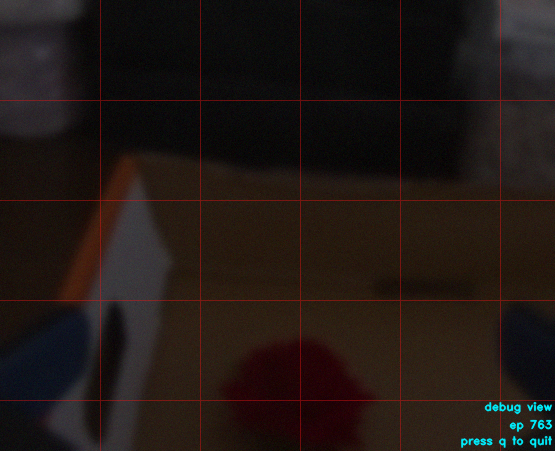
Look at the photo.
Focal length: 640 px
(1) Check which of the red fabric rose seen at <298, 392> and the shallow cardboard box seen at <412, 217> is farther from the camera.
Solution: shallow cardboard box
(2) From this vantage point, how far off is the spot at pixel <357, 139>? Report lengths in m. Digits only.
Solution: 0.455
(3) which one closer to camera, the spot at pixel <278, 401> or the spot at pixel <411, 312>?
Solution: spot at pixel <278, 401>
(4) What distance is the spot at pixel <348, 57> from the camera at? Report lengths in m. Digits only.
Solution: 0.427
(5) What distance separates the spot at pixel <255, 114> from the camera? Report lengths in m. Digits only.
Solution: 0.451
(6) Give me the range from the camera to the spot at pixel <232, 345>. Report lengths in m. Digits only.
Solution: 0.309
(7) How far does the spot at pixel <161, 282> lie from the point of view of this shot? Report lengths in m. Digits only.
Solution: 0.330
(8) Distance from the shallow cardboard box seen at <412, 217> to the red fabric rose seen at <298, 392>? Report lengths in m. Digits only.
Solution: 0.126
